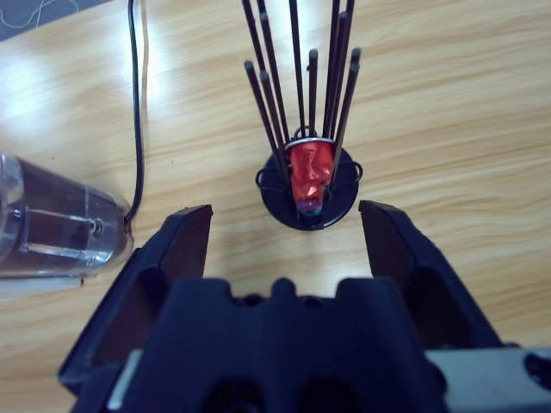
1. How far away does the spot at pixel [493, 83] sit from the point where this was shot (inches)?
Depth: 11.6 inches.
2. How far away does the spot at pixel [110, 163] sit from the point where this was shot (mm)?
It's 323 millimeters away.
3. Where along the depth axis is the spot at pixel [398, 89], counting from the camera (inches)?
The camera is 12.0 inches from the spot at pixel [398, 89].
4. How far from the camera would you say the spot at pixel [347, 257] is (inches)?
I'd estimate 10.9 inches.
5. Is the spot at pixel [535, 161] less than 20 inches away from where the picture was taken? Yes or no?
yes
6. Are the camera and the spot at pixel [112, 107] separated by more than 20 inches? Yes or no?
no
